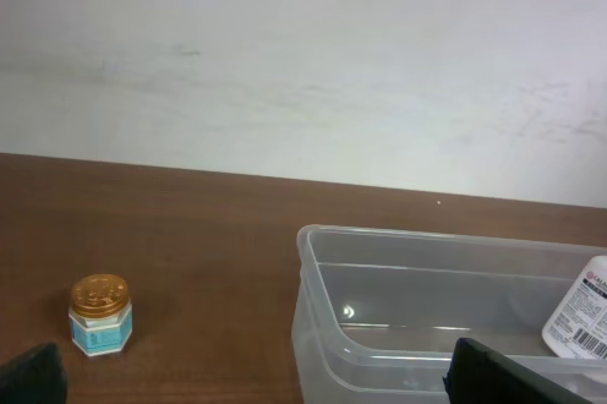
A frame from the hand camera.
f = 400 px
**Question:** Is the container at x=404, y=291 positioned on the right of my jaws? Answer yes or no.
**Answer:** Yes

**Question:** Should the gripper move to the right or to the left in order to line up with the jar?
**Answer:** Left

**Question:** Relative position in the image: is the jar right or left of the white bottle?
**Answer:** Left

